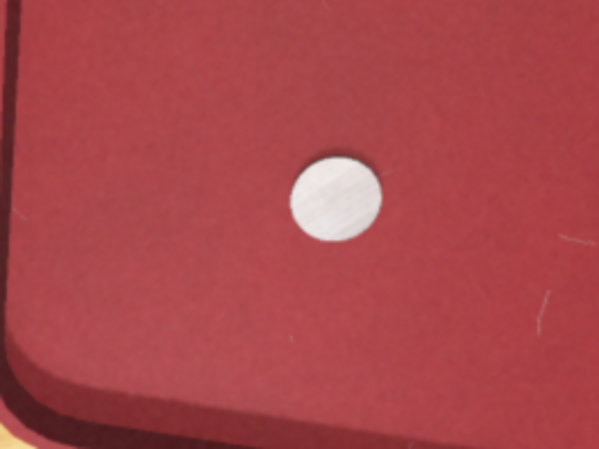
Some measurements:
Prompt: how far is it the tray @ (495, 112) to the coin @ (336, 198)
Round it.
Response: Around 0.05 metres.

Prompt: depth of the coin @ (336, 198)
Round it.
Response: Around 0.21 metres.

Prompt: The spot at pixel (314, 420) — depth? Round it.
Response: Around 0.24 metres.

